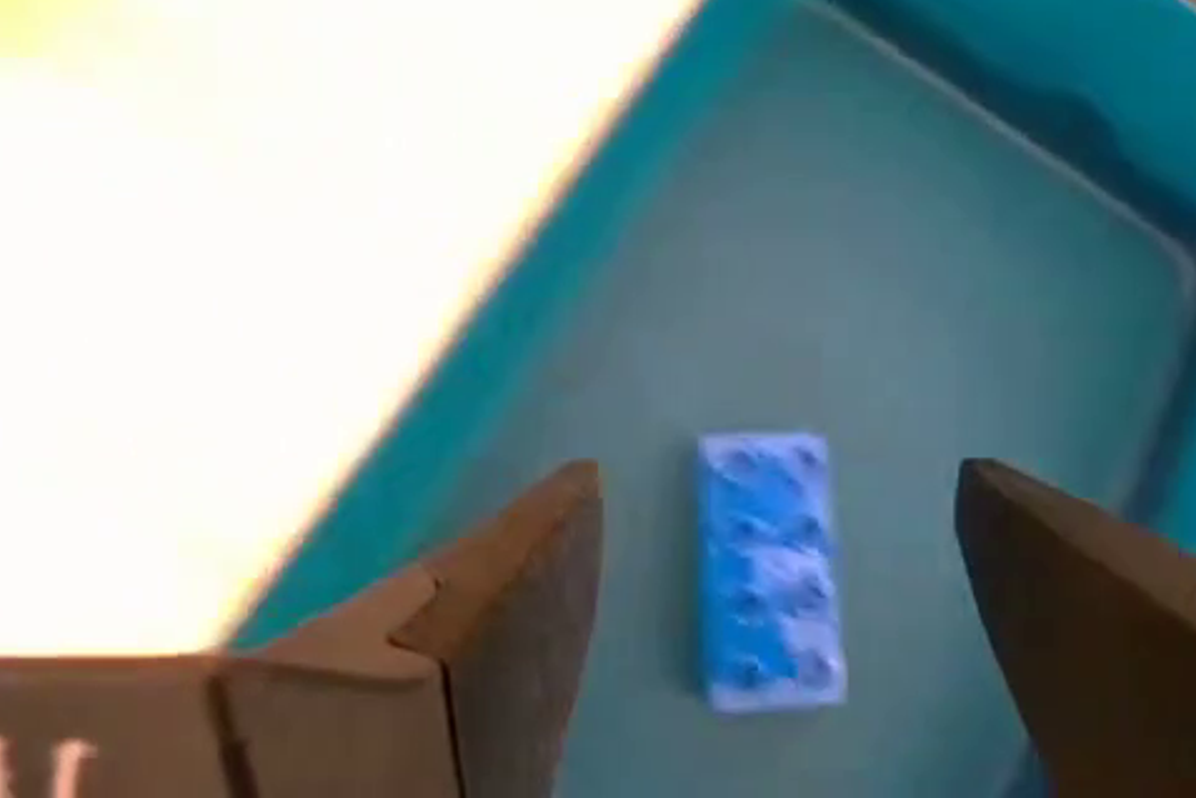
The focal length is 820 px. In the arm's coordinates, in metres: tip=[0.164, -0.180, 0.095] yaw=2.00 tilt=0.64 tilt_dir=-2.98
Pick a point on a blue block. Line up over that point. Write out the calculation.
Blue block: pixel (769, 571)
Spot straight below the gripper: (667, 523)
Error right in the image ≈ 0.021 m
Error up in the image ≈ -0.011 m
Image right, in the arm's axes = (cos(yaw), sin(yaw)) = (cos(2.00), sin(2.00)) = (-0.416, 0.909)
Image up, in the arm's axes = (-sin(yaw), cos(yaw)) = (-0.909, -0.416)
Move = error right · image right + error up · image up = 0.021 · (-0.416, 0.909) + (-0.011) · (-0.909, -0.416) = (0.001, 0.024) m
Target = tip + move = (0.164, -0.180) + (0.001, 0.024) = (0.165, -0.156) m
Distance to move = √(0.001² + 0.024²) = 0.024 m
Lined up before moving (within 0.02 m)? 0.024 ≥ 0.02, so no
